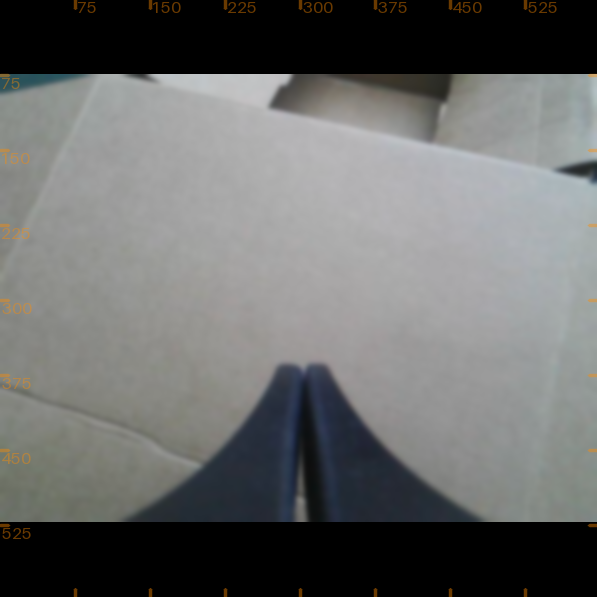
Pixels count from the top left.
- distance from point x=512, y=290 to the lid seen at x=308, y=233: 10 centimetres
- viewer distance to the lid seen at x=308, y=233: 24 centimetres
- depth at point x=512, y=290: 22 centimetres
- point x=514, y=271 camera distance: 23 centimetres
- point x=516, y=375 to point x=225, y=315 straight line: 14 centimetres
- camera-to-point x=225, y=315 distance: 23 centimetres
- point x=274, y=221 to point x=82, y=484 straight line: 15 centimetres
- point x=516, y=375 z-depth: 21 centimetres
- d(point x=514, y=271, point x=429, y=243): 4 centimetres
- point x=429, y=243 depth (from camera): 23 centimetres
